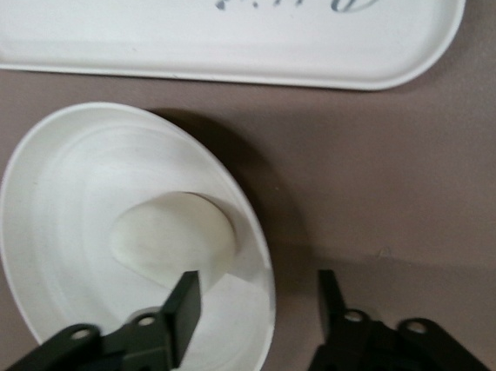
- claw alignment to the plate at (96, 160): left by 10.5 cm / up by 5.6 cm
- the plate at (96, 160) camera distance: 21.2 cm
